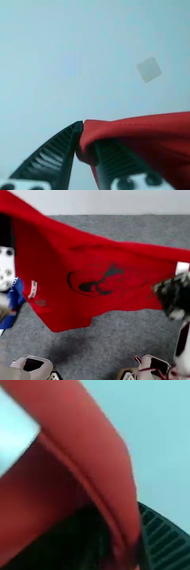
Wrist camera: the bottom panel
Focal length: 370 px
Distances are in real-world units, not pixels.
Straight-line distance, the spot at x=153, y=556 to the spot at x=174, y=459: 24.4in.
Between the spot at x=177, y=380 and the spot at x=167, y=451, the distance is 6.5in.
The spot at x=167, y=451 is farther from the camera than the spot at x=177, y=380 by 4.8in.
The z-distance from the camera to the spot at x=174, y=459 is 27.6in.
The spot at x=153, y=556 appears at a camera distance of 4.0in.
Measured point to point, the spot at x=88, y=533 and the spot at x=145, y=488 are 24.7in apart.
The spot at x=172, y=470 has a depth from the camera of 27.3in.
